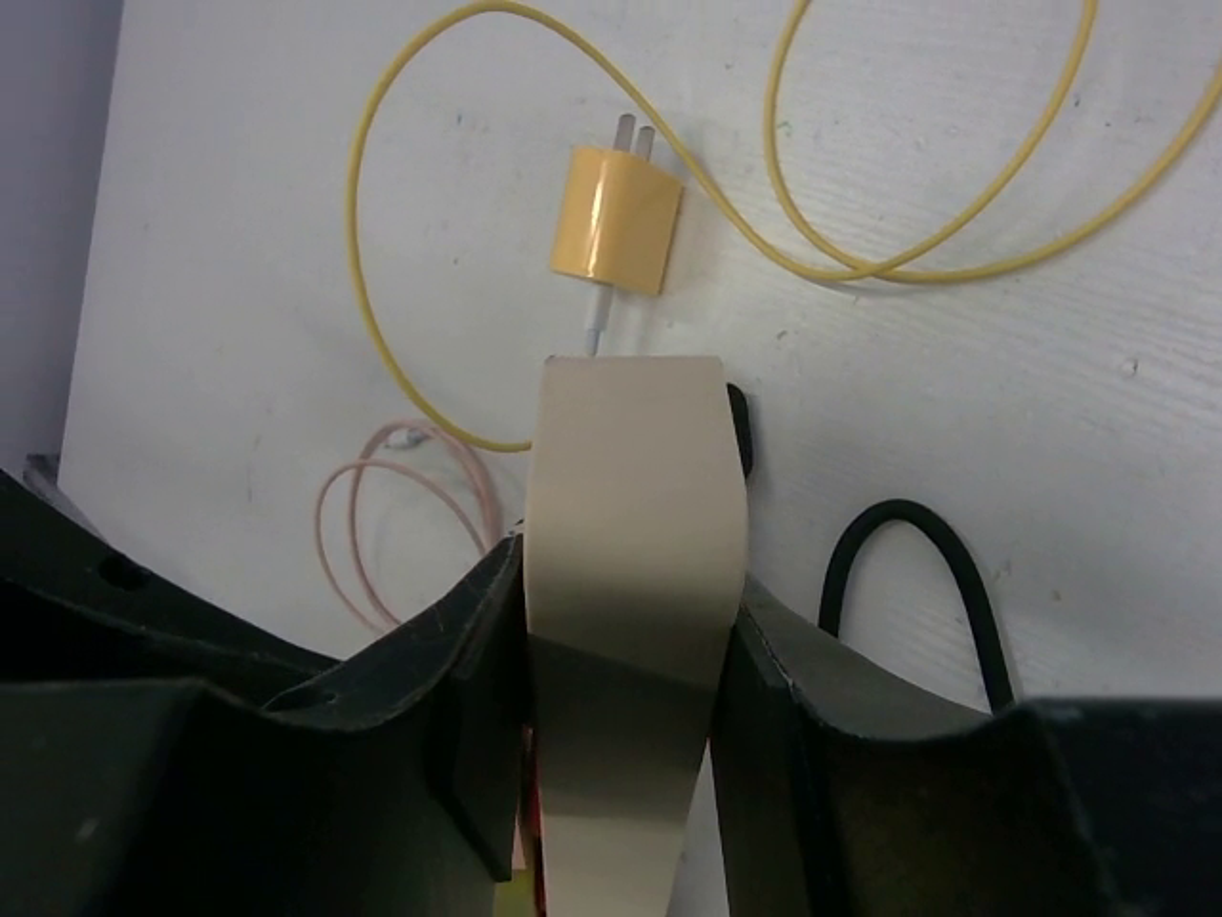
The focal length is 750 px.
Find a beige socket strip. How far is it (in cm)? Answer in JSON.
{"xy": [634, 491], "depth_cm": 9.8}
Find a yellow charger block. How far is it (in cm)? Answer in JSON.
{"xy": [621, 201], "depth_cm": 25.3}
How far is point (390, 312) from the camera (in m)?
0.363
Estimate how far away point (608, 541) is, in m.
0.097
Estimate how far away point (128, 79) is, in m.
0.500
